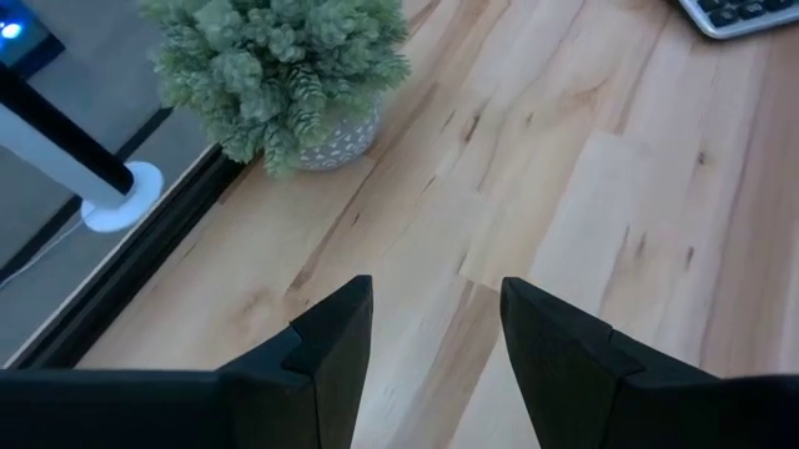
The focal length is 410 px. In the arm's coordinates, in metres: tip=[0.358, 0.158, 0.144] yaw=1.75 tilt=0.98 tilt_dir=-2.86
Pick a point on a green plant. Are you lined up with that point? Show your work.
Green plant: pixel (272, 64)
Going straight down, the gripper lands at: (463, 409)
Gap right in the picture ≈ -0.088 m
Gap up in the picture ≈ 0.160 m
Picture right, in the arm's axes = (cos(yaw), sin(yaw)) = (cos(1.75), sin(1.75)) = (-0.178, 0.984)
Picture up, in the arm's axes = (-sin(yaw), cos(yaw)) = (-0.984, -0.178)
Move = gap right × picture right + gap up × picture up = -0.088 × (-0.178, 0.984) + 0.160 × (-0.984, -0.178) = (-0.142, -0.115) m
New position = tip + move = (0.358, 0.158) + (-0.142, -0.115) = (0.216, 0.043) m
Distance to move = √((-0.142)² + (-0.115)²) = 0.183 m
Lined up (within 0.02 m)? 0.183 ≥ 0.02, so no
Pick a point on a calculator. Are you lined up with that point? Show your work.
Calculator: pixel (728, 19)
Going straight down, the gripper lands at: (463, 409)
Gap right in the picture ≈ 0.235 m
Gap up in the picture ≈ 0.272 m
Picture right, in the arm's axes = (cos(yaw), sin(yaw)) = (cos(1.75), sin(1.75)) = (-0.178, 0.984)
Picture up, in the arm's axes = (-sin(yaw), cos(yaw)) = (-0.984, -0.178)
Move = gap right × picture right + gap up × picture up = 0.235 × (-0.178, 0.984) + 0.272 × (-0.984, -0.178) = (-0.309, 0.183) m
New position = tip + move = (0.358, 0.158) + (-0.309, 0.183) = (0.049, 0.341) m
Distance to move = √((-0.309)² + 0.183²) = 0.359 m
Lined up (within 0.02 m)? 0.359 ≥ 0.02, so no
